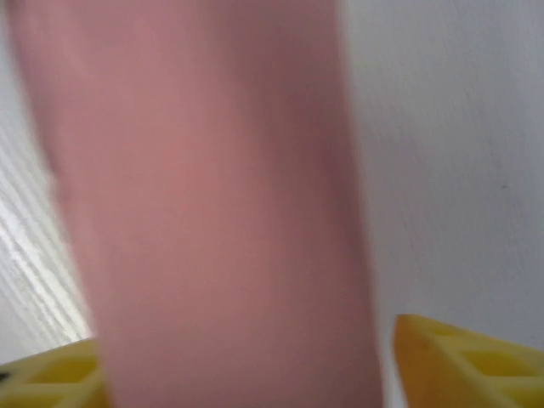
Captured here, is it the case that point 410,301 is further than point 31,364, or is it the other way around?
point 410,301

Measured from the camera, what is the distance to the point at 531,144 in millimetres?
174

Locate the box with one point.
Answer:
[212,204]

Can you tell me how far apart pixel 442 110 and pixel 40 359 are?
0.178 m

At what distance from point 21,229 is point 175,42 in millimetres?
94

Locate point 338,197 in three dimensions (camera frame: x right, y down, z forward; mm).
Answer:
(30, -3, 153)

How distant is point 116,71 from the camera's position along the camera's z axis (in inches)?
4.52

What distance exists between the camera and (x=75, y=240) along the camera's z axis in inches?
5.09

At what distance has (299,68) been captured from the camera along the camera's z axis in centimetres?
14.1

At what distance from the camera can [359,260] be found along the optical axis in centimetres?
16.2

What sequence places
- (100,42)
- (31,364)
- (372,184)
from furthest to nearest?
(372,184) > (100,42) > (31,364)

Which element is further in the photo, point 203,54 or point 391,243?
point 391,243

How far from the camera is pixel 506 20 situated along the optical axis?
159mm

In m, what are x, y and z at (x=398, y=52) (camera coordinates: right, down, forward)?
(0.057, -0.069, 0.151)

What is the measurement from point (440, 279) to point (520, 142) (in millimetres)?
83

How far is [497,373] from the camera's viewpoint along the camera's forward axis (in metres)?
0.071

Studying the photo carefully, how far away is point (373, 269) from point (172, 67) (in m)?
0.128

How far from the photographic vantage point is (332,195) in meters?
0.151
